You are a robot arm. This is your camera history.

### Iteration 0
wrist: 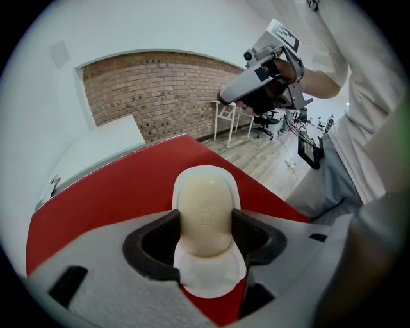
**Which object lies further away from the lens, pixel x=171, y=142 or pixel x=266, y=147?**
pixel x=266, y=147


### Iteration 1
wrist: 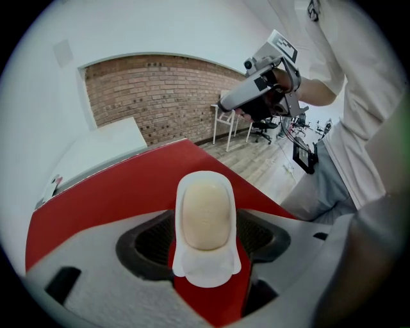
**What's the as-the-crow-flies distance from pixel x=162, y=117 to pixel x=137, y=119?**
35.6 cm

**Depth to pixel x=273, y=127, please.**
208.7 cm

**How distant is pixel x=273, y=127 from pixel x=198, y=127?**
191.6 cm

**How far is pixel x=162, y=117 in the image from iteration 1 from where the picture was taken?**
127.5 cm

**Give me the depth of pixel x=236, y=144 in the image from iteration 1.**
220.1 cm

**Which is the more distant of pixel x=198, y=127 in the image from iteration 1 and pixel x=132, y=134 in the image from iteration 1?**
pixel x=198, y=127 in the image from iteration 1

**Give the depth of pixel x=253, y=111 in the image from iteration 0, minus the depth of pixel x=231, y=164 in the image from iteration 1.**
-148.5 cm

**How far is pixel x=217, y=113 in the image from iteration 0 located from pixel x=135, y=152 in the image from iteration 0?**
179.8 cm

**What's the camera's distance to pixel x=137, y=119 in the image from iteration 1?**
106.0 cm

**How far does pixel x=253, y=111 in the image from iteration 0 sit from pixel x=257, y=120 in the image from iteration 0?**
273.0 cm

